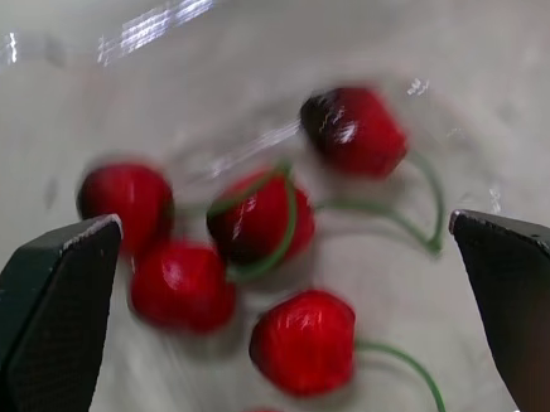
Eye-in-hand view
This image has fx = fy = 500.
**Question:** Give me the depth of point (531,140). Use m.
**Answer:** It's roughly 0.158 m from the lens.

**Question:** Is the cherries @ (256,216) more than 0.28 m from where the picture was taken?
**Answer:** Nope

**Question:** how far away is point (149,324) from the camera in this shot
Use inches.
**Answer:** Depth: 5.7 in.

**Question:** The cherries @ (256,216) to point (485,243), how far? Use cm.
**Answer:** roughly 6.5 cm

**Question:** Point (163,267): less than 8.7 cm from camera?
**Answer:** Nope

